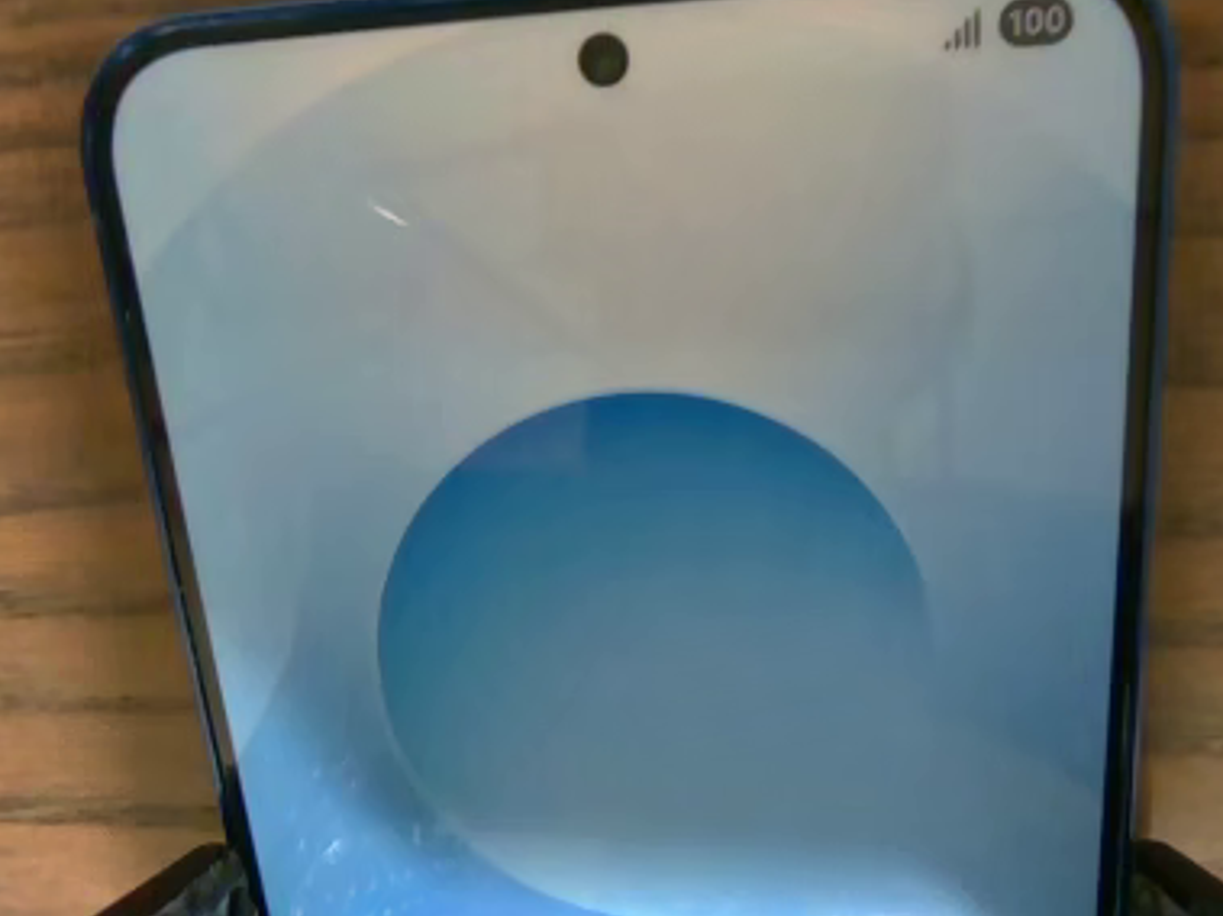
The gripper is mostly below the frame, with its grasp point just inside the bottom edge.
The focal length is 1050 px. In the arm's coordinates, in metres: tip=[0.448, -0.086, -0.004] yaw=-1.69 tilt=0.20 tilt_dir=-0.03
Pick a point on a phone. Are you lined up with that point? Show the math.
Phone: pixel (634, 272)
Where the gripper would land: (648, 914)
Gap right in the image: about -0.001 m
Gap up in the image: about 0.057 m
Image right, in the arm's axes = (cos(yaw), sin(yaw)) = (cos(-1.69), sin(-1.69)) = (-0.119, -0.993)
Image up, in the arm's axes = (-sin(yaw), cos(yaw)) = (0.993, -0.119)
Move = gap right * image right + gap up * image up = -0.001 * (-0.119, -0.993) + 0.057 * (0.993, -0.119) = (0.057, -0.006) m
Goal = tip + move = (0.448, -0.086) + (0.057, -0.006) = (0.505, -0.092) m
Length of the move = sqrt(0.057^2 + (-0.006)^2) = 0.057 m
Lined up (within 0.02 m)? 0.057 >= 0.02, so no
